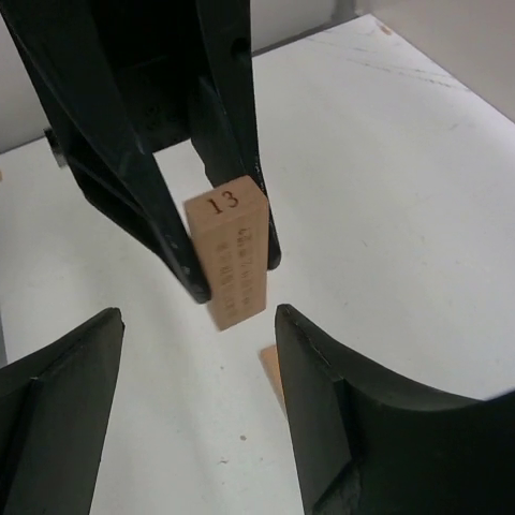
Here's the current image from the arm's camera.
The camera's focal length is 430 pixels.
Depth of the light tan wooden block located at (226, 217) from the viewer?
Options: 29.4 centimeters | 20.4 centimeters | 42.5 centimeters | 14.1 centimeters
14.1 centimeters
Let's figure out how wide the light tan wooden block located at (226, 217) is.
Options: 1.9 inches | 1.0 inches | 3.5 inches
1.0 inches
